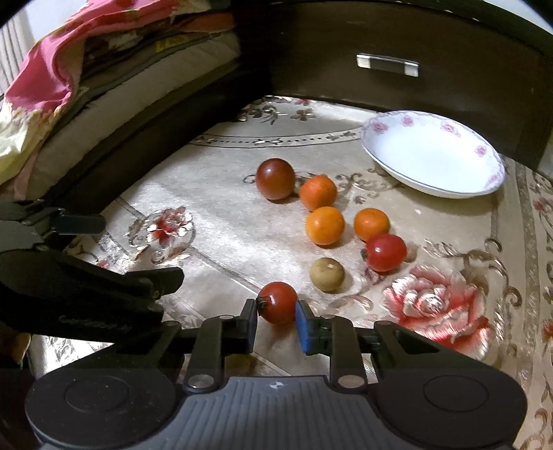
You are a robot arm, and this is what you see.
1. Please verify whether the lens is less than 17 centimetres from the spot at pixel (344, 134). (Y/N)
N
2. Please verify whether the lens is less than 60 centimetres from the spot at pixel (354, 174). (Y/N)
Y
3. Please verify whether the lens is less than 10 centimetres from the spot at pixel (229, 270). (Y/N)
N
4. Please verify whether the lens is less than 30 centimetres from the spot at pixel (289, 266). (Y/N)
Y
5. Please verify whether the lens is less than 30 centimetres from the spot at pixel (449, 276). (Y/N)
Y
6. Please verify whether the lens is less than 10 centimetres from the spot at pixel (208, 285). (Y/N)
N
